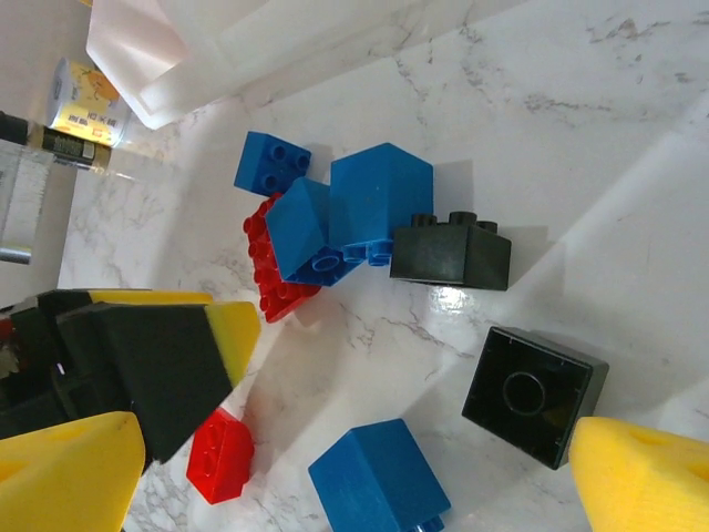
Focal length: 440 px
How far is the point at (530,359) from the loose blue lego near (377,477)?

6.8 centimetres

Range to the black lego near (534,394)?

12.9 centimetres

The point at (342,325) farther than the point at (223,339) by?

4.8 centimetres

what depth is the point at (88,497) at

7.7 centimetres

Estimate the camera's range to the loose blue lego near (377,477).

15.3 centimetres

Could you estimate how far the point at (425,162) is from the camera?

18.5 centimetres

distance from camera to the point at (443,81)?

19.1 centimetres

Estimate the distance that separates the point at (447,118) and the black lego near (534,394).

11.9 centimetres

